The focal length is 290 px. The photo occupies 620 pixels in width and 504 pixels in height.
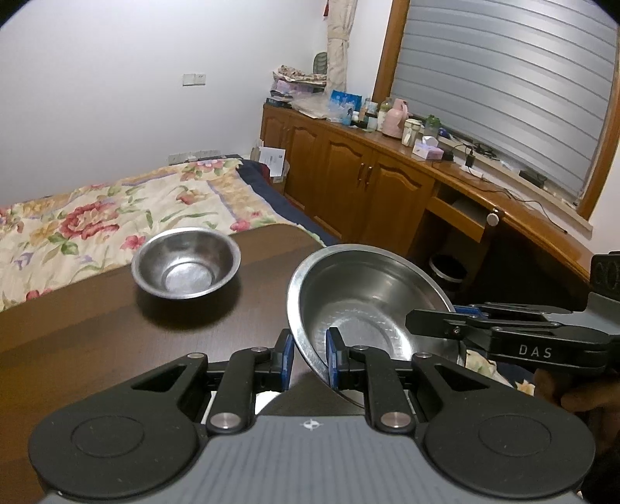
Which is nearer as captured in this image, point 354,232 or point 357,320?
point 357,320

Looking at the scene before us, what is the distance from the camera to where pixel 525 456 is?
0.04 metres

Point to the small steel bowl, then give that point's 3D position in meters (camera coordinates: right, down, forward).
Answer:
(185,262), at (-0.170, -0.010, 0.356)

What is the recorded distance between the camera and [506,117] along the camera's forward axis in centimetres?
112.4

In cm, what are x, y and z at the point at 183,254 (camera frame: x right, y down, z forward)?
(-17.4, -2.1, 35.5)

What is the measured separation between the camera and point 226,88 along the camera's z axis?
1740 mm

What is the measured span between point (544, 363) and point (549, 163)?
1513 millimetres

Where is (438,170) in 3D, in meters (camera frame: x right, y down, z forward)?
(0.548, -0.443, 1.151)

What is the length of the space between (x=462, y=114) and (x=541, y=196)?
2.105 feet

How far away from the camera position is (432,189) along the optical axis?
3.843 ft

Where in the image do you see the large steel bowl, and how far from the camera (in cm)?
(360, 307), 22.0 cm

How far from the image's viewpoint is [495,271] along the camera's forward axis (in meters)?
0.63

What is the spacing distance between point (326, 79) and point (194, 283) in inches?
79.27

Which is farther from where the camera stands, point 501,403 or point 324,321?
point 324,321

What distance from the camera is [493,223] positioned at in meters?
0.56

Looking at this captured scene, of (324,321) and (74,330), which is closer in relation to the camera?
(324,321)

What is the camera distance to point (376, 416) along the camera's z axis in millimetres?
62

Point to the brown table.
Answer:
(96, 321)

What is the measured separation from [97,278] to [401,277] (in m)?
0.37

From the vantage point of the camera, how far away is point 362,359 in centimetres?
10.5
